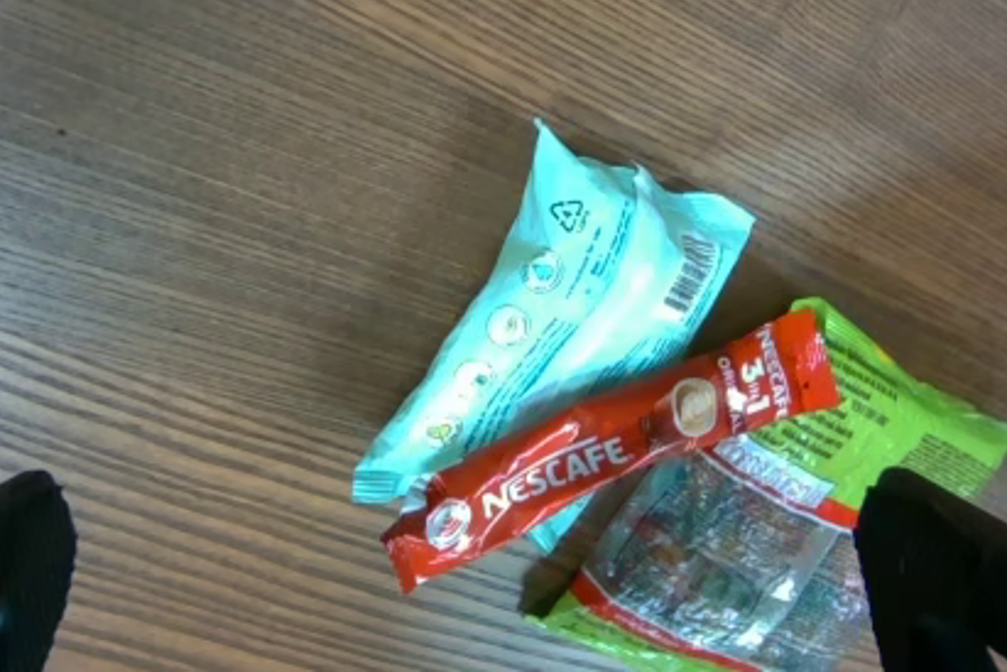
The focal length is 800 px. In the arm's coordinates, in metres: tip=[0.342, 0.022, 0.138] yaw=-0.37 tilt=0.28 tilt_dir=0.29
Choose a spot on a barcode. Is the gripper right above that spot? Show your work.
Barcode: at (699, 251)
Spot straight below the gripper: (352, 204)
Error right in the picture: about 0.102 m
Error up in the picture: about -0.014 m
Picture right, in the arm's axes = (cos(yaw), sin(yaw)) = (cos(-0.37), sin(-0.37)) = (0.932, -0.362)
Picture up, in the arm's axes = (-sin(yaw), cos(yaw)) = (0.362, 0.932)
Move = error right * picture right + error up * picture up = 0.102 * (0.932, -0.362) + (-0.014) * (0.362, 0.932) = (0.090, -0.050) m
Goal = tip + move = (0.342, 0.022) + (0.090, -0.050) = (0.432, -0.028) m
Length of the move = sqrt(0.090^2 + (-0.050)^2) = 0.103 m
Lined up (within 0.02 m)? 0.103 >= 0.02, so no
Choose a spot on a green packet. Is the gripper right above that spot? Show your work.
Green packet: at (716, 587)
Spot straight below the gripper: (352, 204)
Error right in the picture: about 0.126 m
Error up in the picture: about -0.145 m
Picture right, in the arm's axes = (cos(yaw), sin(yaw)) = (cos(-0.37), sin(-0.37)) = (0.932, -0.362)
Picture up, in the arm's axes = (-sin(yaw), cos(yaw)) = (0.362, 0.932)
Move = error right * picture right + error up * picture up = 0.126 * (0.932, -0.362) + (-0.145) * (0.362, 0.932) = (0.065, -0.181) m
Goal = tip + move = (0.342, 0.022) + (0.065, -0.181) = (0.407, -0.159) m
Length of the move = sqrt(0.065^2 + (-0.181)^2) = 0.192 m
Lined up (within 0.02 m)? 0.192 >= 0.02, so no
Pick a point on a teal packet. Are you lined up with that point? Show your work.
Teal packet: at (623, 251)
Spot straight below the gripper: (352, 204)
Error right in the picture: about 0.073 m
Error up in the picture: about -0.009 m
Picture right, in the arm's axes = (cos(yaw), sin(yaw)) = (cos(-0.37), sin(-0.37)) = (0.932, -0.362)
Picture up, in the arm's axes = (-sin(yaw), cos(yaw)) = (0.362, 0.932)
Move = error right * picture right + error up * picture up = 0.073 * (0.932, -0.362) + (-0.009) * (0.362, 0.932) = (0.065, -0.035) m
Goal = tip + move = (0.342, 0.022) + (0.065, -0.035) = (0.407, -0.013) m
Length of the move = sqrt(0.065^2 + (-0.035)^2) = 0.074 m
Lined up (within 0.02 m)? 0.074 >= 0.02, so no
